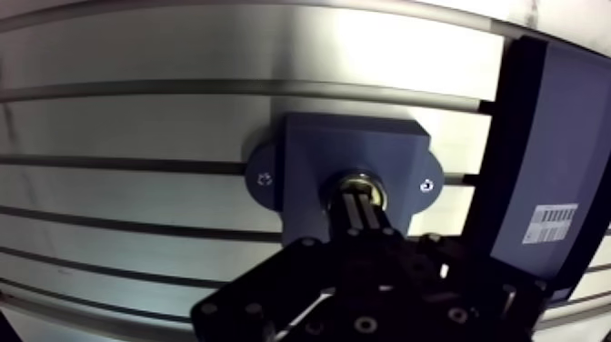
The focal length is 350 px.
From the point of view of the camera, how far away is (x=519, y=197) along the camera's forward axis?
0.207 m

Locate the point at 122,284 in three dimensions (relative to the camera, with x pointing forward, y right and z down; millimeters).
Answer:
(257, -142, 92)

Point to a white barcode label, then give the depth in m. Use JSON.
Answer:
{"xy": [554, 222], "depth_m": 0.218}

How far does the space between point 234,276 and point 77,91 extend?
169 millimetres

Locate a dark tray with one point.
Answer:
[536, 127]

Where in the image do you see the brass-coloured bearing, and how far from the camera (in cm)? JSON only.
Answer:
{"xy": [363, 180], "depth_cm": 17.5}

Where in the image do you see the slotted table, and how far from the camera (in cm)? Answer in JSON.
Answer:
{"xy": [182, 118], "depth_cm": 19.1}

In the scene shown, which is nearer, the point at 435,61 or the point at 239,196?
the point at 435,61

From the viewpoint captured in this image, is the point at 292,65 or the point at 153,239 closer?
the point at 292,65

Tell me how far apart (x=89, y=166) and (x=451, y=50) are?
0.777ft

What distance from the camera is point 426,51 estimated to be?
17.1cm

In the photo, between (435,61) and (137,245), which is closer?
(435,61)

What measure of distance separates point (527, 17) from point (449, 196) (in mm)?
126

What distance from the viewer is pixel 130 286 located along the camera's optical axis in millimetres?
258

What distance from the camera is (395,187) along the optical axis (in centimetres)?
18.2

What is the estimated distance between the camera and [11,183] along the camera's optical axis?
0.213m

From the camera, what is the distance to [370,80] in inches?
7.08

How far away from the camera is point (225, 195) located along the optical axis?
0.214 m

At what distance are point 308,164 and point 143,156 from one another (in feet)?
0.340

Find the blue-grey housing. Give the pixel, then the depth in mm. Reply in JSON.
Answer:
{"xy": [355, 150], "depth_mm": 174}

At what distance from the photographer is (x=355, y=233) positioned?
13.5 cm

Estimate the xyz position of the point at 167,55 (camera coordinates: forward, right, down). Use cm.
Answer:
(17.4, -6.8, -6.4)
